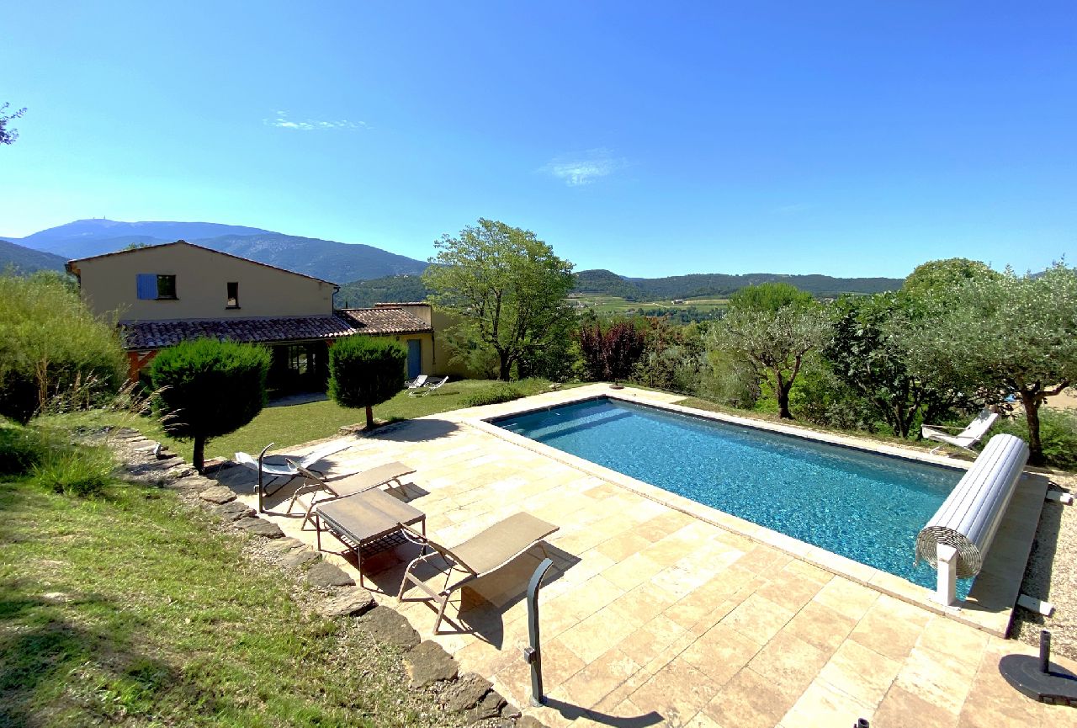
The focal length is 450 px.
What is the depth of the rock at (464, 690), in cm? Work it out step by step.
Edge pixels: (448, 710), (482, 677)
True span ≈ 34.3 cm
Apparent span = sqrt((482 - 448)^2 + (710 - 677)^2) = 47 px
Depth = focal length * true span / apparent span = 450 * 34.3 / 47 = 328.4 cm
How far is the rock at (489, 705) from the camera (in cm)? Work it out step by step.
Edge pixels: (468, 723), (500, 694)
True span ≈ 29.4 cm
Apparent span = sqrt((500 - 468)^2 + (723 - 694)^2) = 43 px
Depth = focal length * true span / apparent span = 450 * 29.4 / 43 = 307.7 cm
